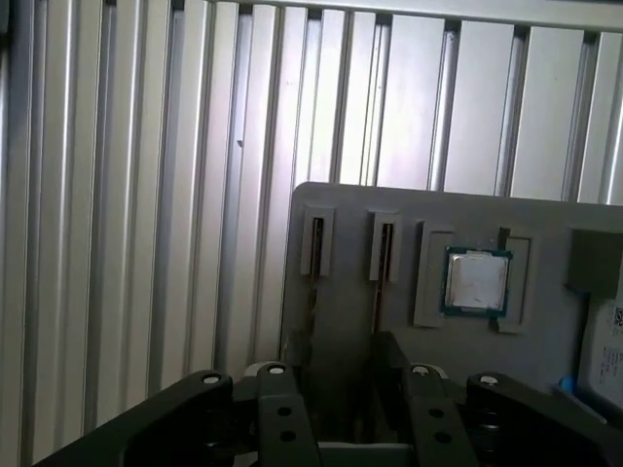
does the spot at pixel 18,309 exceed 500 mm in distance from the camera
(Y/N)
N
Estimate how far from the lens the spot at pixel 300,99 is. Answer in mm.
223 mm
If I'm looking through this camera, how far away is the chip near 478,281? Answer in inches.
8.2 in
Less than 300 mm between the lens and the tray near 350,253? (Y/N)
Y
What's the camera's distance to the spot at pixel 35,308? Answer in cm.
24.0 cm
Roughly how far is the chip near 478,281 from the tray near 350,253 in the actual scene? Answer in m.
0.071 m
